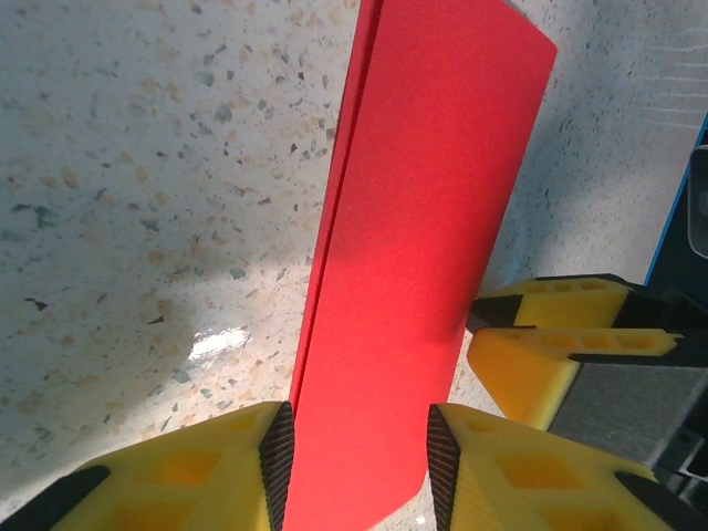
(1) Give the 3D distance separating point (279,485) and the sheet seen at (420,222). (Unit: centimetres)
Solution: roughly 9.1 centimetres
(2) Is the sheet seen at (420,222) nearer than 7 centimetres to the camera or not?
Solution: no
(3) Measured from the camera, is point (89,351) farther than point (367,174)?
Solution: no
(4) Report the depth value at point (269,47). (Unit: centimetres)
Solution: roughly 8.7 centimetres
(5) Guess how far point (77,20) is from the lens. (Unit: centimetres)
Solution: roughly 6.5 centimetres
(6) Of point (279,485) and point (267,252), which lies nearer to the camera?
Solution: point (279,485)
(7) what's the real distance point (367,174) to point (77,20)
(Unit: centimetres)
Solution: roughly 7.2 centimetres
